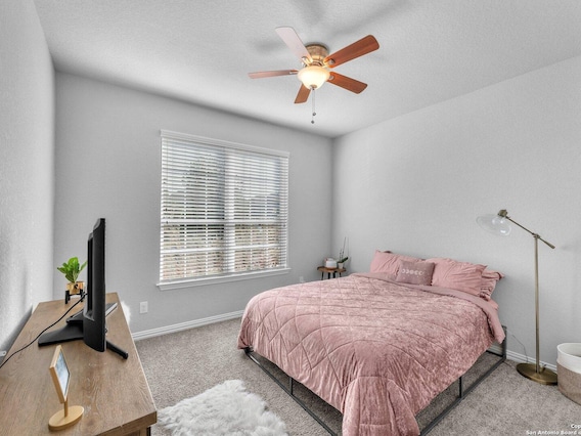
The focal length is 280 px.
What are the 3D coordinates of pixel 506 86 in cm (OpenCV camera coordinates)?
(216, -131, 286)

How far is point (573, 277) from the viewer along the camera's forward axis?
8.09 ft

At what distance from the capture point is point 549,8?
1.91 metres

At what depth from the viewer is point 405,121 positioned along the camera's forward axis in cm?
375

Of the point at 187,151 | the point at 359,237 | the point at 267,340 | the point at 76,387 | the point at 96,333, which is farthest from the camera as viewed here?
the point at 359,237

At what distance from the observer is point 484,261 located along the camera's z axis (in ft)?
9.83

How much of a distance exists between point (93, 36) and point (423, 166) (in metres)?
3.55

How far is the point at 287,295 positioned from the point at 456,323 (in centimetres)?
133

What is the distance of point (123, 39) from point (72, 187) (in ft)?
4.77

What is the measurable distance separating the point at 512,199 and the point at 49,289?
4.41 metres

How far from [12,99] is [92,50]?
1286mm

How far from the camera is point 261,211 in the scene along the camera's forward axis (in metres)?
4.02

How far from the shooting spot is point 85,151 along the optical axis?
2.76m

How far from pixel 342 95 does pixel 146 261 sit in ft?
9.32

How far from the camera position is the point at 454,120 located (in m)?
3.26

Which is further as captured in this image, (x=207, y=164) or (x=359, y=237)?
(x=359, y=237)

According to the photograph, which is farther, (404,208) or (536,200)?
(404,208)

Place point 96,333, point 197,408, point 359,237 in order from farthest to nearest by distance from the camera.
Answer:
1. point 359,237
2. point 197,408
3. point 96,333

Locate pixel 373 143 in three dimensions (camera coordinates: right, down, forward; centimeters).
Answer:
(121, -108, 415)

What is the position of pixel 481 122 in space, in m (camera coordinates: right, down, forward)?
(2.03, -1.02, 3.05)

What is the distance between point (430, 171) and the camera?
3493 millimetres

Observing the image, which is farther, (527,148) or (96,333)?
(527,148)

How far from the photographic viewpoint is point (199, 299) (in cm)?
345
